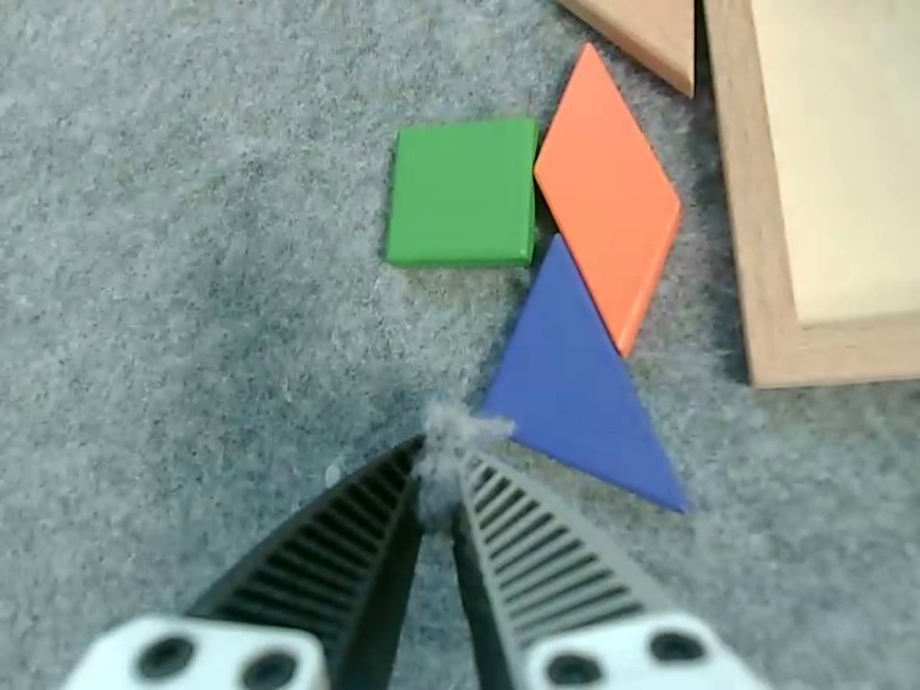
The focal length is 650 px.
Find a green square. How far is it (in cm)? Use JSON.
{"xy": [462, 212], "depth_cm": 15.6}
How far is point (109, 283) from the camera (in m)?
0.204
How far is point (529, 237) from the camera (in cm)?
15.0
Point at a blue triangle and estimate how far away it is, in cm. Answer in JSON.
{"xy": [564, 387], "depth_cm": 13.9}
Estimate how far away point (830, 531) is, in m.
0.125
